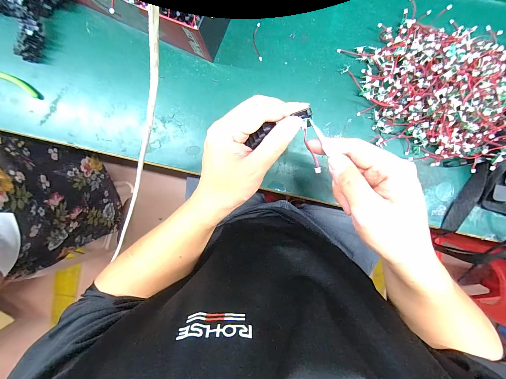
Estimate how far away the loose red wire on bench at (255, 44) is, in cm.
36.0
